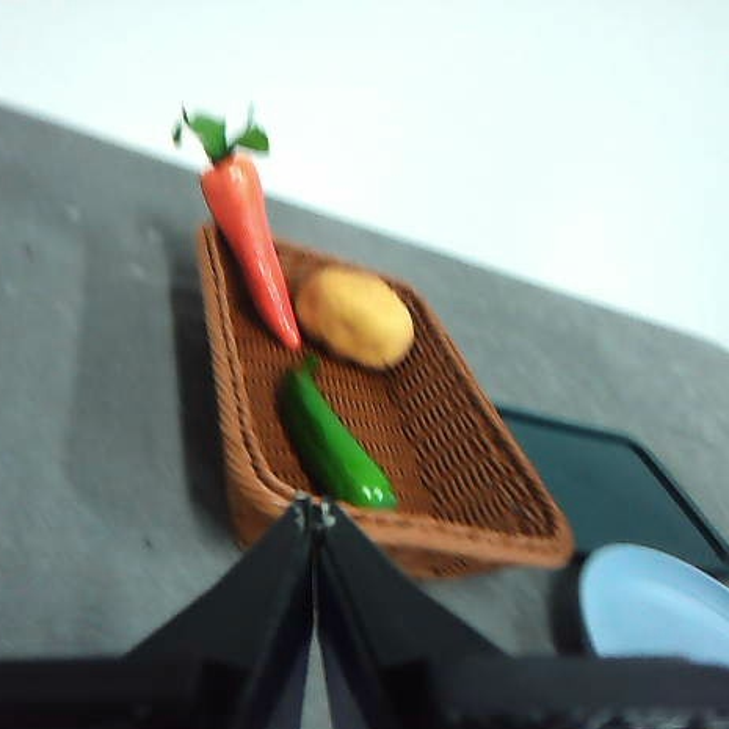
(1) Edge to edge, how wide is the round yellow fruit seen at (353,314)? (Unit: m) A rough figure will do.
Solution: Close to 0.07 m.
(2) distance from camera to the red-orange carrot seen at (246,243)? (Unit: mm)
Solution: I'd estimate 491 mm.
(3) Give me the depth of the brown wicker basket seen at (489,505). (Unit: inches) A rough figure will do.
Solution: It's about 16 in away.
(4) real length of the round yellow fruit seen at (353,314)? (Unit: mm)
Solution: It measures roughly 95 mm.
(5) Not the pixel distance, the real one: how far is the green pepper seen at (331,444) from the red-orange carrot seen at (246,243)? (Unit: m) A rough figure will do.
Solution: About 0.17 m, straight-line.
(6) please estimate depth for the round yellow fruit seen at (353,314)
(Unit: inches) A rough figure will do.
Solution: 20 in from the camera.
